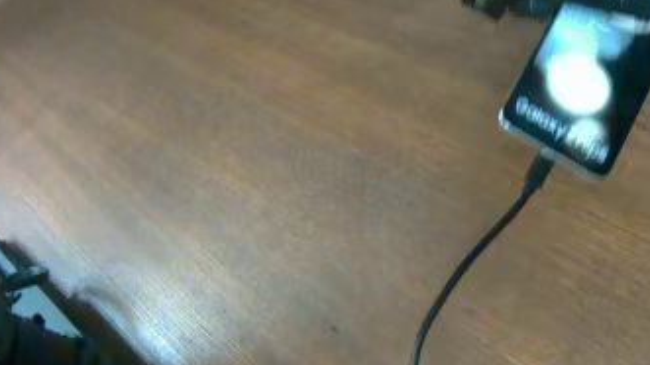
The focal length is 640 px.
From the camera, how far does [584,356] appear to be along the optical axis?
1.097ft

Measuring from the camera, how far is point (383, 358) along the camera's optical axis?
1.273ft

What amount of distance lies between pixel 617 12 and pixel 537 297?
0.171 m

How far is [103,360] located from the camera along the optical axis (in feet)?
1.584

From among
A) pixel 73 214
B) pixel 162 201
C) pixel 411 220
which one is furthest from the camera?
pixel 73 214

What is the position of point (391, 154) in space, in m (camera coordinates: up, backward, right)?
(0.021, -0.472, 0.051)

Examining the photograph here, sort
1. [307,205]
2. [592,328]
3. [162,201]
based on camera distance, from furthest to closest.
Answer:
[162,201]
[307,205]
[592,328]

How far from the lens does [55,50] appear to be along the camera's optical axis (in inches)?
29.61

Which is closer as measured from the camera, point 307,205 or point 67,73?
point 307,205

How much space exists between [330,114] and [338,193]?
7.8 centimetres

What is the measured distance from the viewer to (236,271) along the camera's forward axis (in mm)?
475

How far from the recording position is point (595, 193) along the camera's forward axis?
38.1 centimetres

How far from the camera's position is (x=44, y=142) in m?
0.663

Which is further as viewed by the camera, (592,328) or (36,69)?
(36,69)

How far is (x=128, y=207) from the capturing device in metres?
0.561

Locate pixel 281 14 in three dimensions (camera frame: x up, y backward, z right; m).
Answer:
(0.159, -0.620, -0.038)

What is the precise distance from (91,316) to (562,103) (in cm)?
37.7

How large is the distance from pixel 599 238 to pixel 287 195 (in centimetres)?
23.2

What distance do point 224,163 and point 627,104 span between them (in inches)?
12.61

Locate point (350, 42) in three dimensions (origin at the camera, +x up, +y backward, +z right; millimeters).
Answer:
(122, -558, 24)

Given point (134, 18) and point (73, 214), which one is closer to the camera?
point (73, 214)

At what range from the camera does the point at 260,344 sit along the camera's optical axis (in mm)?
433

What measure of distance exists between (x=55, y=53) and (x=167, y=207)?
1.003 ft
